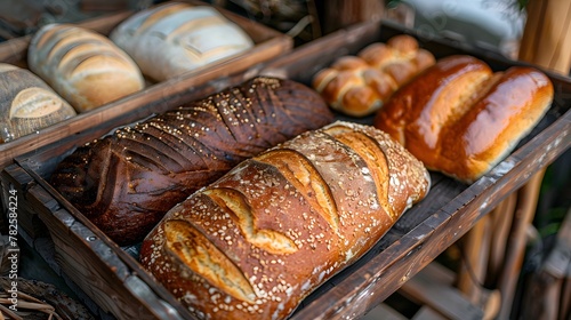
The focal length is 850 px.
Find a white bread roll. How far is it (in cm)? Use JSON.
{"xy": [82, 65], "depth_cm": 102.0}
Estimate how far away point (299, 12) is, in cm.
125.6
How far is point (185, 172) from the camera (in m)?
0.875
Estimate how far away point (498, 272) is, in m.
1.215
